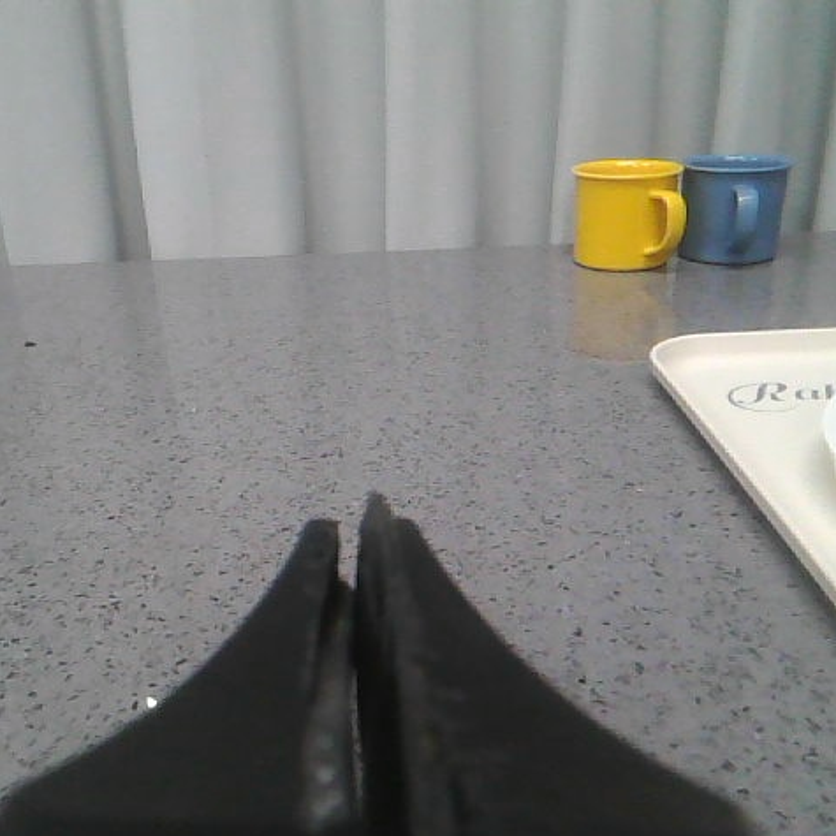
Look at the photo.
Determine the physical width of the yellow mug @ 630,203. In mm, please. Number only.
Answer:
77
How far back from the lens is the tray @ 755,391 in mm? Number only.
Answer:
395
